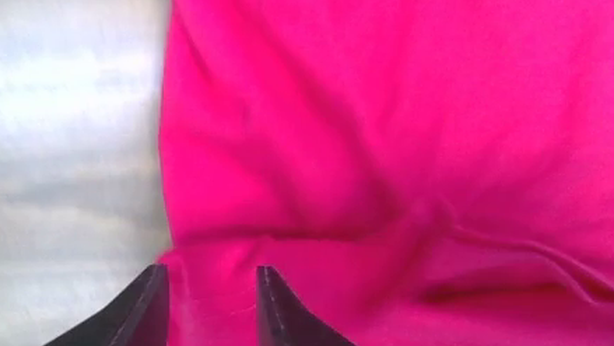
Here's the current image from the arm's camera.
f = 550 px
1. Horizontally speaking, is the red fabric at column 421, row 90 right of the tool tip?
yes
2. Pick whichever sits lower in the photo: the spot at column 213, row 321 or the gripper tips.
The spot at column 213, row 321 is lower in the photo.
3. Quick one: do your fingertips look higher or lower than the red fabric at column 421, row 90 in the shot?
In the shot, the fingertips appear lower than the red fabric at column 421, row 90.
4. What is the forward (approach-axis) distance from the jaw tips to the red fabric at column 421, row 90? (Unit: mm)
86 mm along the approach axis.
